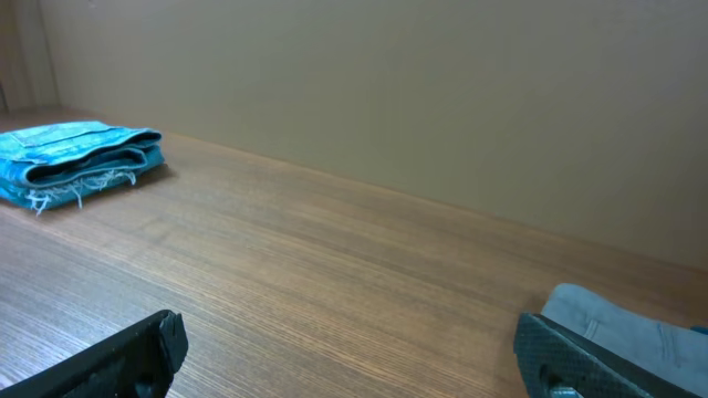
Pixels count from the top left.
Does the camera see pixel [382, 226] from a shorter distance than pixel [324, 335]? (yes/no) No
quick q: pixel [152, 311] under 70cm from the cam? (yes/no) Yes
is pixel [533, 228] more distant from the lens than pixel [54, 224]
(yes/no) Yes
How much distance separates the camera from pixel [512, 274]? ~44.8cm
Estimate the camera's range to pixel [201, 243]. ~42.9cm
